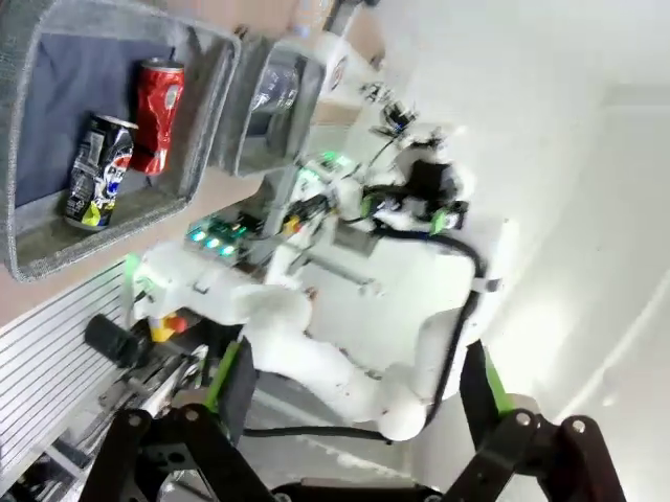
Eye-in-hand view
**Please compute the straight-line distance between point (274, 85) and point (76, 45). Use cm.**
approximately 45.1 centimeters

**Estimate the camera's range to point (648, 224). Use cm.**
approximately 195.9 centimeters

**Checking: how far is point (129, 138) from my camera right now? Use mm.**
approximately 318 millimeters

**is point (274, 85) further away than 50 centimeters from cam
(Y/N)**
Y

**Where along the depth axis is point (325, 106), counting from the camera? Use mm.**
approximately 1750 millimeters

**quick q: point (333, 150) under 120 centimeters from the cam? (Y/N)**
N

